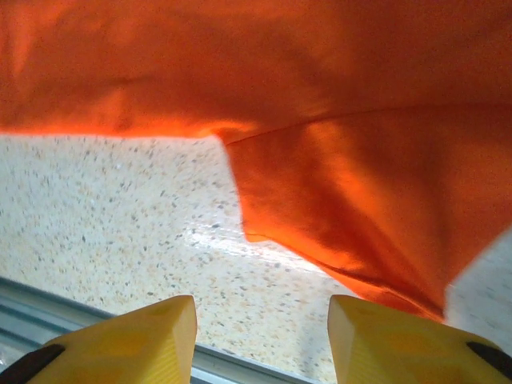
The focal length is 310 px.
<question>Relative to the gripper's current aim, how far over and up or down is the fabric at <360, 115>? (in m)</question>
<answer>right: 0.05 / up: 0.04</answer>
<question>From where this photo was taken, how far away is the fabric? (in m)</question>
<answer>0.16</answer>
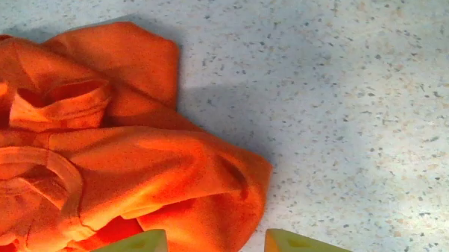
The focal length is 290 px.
<question>From where this photo was taken, how far away is the fabric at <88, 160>? (in m)</question>
<answer>0.20</answer>
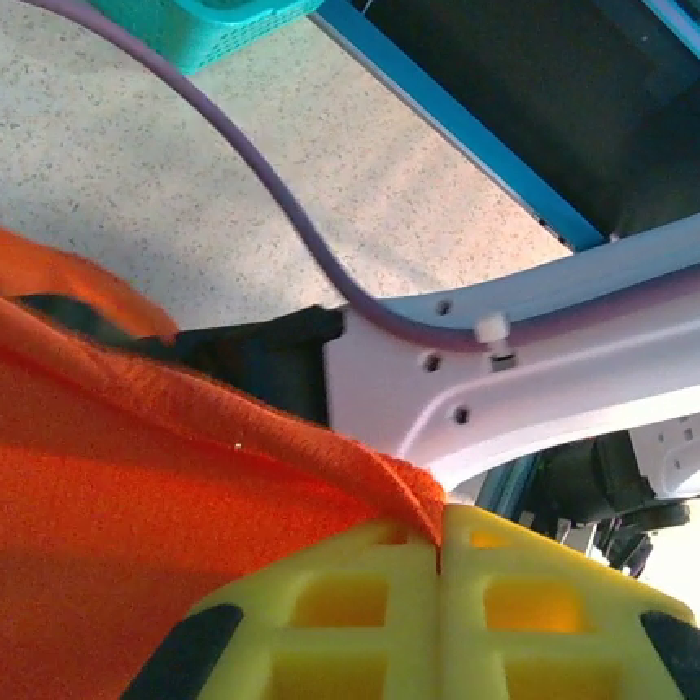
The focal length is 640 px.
<question>From where this photo was taken, how far away is the basket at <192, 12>? (in m)</question>
<answer>0.41</answer>
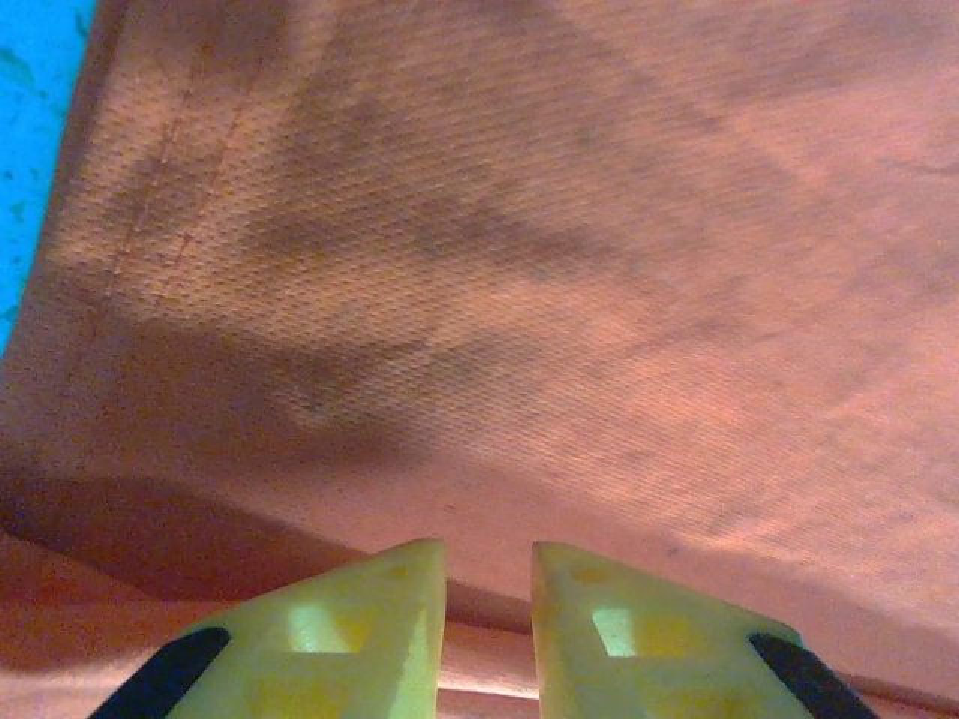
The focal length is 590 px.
<question>From where this photo was taken, how far away is the fabric at <495, 276>? (in m)</question>
<answer>0.10</answer>
